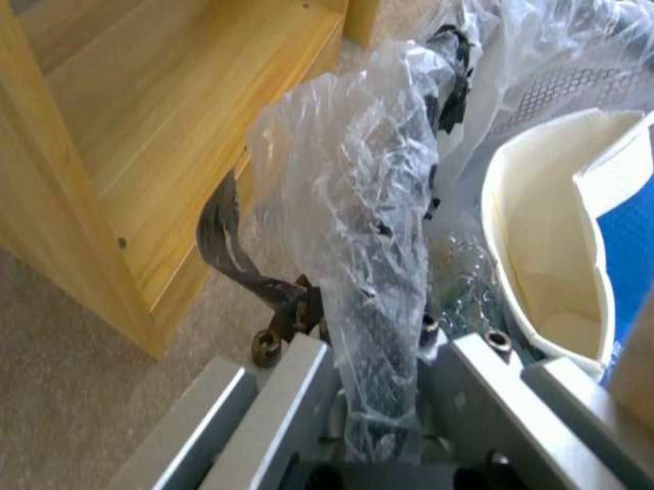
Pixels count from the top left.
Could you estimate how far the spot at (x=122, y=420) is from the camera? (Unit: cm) roughly 38.4 cm
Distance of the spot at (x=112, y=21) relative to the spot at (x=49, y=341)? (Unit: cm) roughly 37.6 cm
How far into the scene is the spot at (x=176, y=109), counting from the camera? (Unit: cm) roughly 47.1 cm
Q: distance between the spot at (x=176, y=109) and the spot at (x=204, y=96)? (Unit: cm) roughly 4.2 cm
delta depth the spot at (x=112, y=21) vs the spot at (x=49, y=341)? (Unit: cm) roughly 12.1 cm
